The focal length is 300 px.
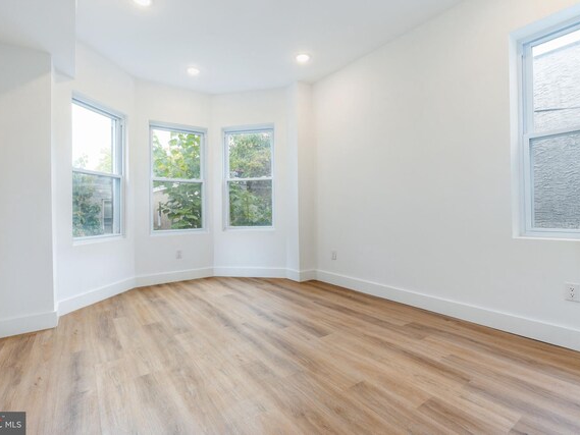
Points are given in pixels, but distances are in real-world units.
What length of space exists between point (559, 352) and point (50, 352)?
3389 mm

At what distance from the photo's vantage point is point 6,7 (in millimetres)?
1947

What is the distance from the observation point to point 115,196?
3683 millimetres

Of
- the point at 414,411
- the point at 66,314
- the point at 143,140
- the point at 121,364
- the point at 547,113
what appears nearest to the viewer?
the point at 414,411

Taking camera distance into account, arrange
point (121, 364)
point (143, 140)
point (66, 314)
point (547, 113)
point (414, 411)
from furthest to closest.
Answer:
point (143, 140), point (66, 314), point (547, 113), point (121, 364), point (414, 411)

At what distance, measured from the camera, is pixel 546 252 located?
2188 millimetres

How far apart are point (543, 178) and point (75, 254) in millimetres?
4158

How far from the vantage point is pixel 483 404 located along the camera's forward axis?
1.49m

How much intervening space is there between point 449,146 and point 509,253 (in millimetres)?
1007

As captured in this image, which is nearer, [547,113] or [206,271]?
[547,113]

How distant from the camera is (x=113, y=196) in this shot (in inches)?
144

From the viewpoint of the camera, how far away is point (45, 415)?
140cm

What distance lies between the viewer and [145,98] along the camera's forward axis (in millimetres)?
3969

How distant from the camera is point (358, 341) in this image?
7.30 ft

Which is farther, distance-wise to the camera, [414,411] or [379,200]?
[379,200]

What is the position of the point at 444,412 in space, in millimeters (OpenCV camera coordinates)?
(719, 906, 1441)

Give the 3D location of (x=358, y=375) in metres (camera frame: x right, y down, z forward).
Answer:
(0.39, 0.91, 1.77)

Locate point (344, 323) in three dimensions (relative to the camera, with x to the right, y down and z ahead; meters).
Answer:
(0.46, 0.90, 2.60)

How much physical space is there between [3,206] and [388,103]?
3587 millimetres

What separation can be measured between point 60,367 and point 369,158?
326cm

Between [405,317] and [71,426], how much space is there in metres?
2.43

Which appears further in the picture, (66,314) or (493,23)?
(66,314)

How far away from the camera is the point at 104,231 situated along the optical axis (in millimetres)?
3525
